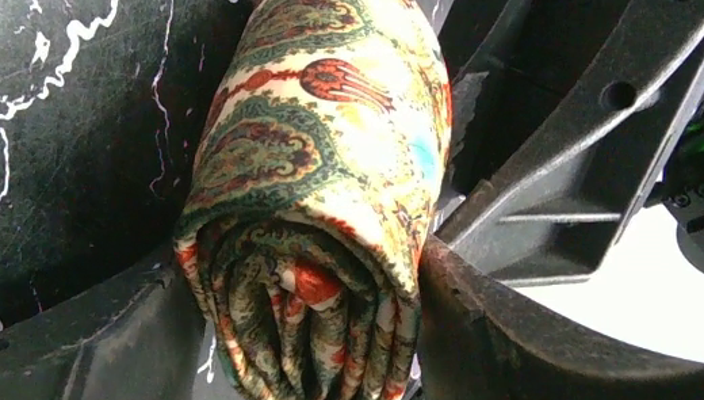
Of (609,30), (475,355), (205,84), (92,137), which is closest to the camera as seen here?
(475,355)

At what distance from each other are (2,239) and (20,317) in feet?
0.06

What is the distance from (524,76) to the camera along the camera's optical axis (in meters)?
0.20

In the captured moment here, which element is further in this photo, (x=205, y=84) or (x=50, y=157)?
(x=205, y=84)

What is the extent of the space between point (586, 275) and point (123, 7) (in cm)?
15.9

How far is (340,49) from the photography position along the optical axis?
11.5cm

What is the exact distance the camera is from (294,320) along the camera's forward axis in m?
0.11

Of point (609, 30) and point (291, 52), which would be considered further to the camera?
point (609, 30)

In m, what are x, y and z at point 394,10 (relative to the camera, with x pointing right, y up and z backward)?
(0.009, 0.042, -0.130)

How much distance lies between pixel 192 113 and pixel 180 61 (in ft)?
0.04

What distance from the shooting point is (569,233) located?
19.8 cm

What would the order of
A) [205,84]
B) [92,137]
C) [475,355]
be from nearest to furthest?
[475,355], [92,137], [205,84]

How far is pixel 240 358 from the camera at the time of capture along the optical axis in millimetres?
118

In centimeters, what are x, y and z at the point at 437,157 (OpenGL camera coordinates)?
(1.8, 0.9, -12.6)

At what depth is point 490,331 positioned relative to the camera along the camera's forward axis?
3.33 inches

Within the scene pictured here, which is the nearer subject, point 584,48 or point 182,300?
point 182,300

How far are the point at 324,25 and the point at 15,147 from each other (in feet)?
0.20

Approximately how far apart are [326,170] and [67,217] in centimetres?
5.1

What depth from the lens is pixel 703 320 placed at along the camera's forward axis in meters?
0.68

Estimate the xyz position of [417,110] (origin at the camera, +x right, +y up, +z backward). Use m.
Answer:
(0.013, 0.018, -0.121)

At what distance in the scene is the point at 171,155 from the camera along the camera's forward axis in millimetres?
132

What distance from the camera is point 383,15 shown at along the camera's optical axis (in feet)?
0.41

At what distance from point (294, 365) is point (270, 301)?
0.01 meters
